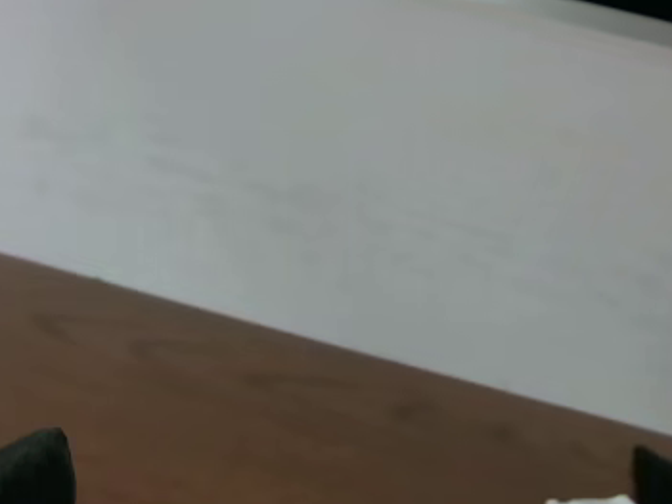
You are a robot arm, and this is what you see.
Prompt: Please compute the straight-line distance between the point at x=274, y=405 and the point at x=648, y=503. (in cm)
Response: About 31.5 centimeters

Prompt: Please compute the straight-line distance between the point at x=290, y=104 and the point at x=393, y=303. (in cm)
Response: About 21.9 centimeters

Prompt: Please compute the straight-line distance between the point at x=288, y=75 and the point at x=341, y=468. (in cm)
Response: About 35.3 centimeters

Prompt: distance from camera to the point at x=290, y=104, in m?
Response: About 0.595 meters

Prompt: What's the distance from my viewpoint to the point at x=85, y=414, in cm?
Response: About 46.1 centimeters

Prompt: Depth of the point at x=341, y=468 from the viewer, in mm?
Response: About 462 millimeters

